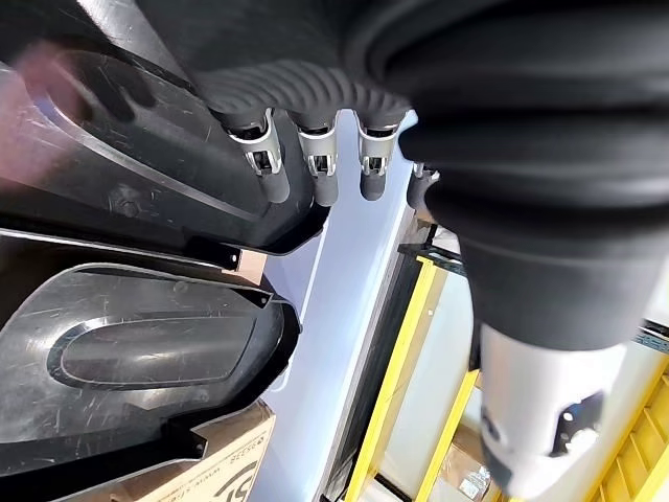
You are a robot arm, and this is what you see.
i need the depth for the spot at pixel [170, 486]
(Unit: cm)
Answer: 25.9cm
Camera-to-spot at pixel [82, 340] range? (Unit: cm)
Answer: 21.4cm
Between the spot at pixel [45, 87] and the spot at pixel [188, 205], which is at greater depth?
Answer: The spot at pixel [188, 205]
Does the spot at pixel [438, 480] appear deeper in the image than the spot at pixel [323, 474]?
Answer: Yes
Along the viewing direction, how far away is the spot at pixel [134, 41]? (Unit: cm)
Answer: 19.0cm
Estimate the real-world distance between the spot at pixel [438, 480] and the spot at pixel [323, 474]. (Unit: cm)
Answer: 98.9cm
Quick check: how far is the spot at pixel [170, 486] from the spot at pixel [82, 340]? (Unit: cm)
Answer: 13.7cm
